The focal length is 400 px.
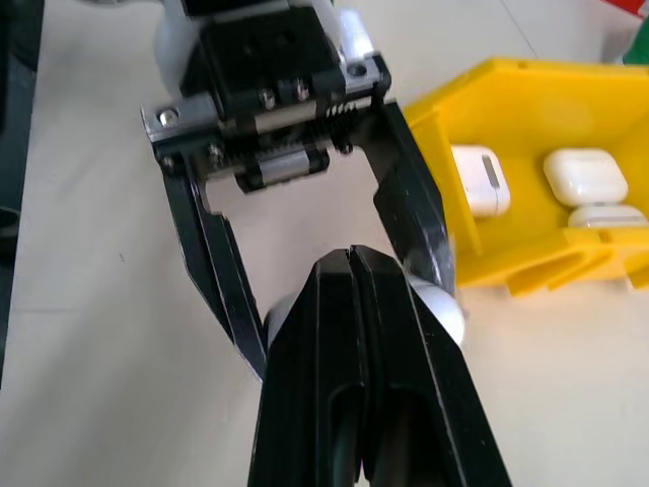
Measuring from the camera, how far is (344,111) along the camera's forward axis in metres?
0.13

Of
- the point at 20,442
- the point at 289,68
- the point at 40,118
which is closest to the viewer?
the point at 289,68

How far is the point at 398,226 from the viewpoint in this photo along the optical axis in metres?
0.14

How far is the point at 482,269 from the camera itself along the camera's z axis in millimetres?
208

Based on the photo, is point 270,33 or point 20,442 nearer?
point 270,33

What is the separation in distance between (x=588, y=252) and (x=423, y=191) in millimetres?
118

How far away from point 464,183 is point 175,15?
188 millimetres

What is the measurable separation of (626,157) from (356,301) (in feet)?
1.12

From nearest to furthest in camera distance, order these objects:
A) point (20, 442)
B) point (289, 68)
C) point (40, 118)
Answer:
point (289, 68), point (20, 442), point (40, 118)

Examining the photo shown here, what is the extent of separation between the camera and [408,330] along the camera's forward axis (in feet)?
0.21

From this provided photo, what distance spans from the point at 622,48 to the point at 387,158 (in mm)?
452

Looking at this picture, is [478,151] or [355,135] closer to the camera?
[355,135]

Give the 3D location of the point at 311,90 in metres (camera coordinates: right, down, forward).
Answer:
(-0.002, -0.044, 0.117)

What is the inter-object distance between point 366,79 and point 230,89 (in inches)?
1.71

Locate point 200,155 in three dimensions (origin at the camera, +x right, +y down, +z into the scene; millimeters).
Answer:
(-38, -27, 126)

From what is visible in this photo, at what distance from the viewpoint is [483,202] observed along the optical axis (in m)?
0.25

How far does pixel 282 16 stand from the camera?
120mm

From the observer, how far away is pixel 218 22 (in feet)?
0.38

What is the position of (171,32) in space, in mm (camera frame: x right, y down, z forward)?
(-47, -67, 126)

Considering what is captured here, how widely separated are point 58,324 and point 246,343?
0.460 feet

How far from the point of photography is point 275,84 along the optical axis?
4.47 inches

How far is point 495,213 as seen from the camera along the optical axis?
0.844 feet
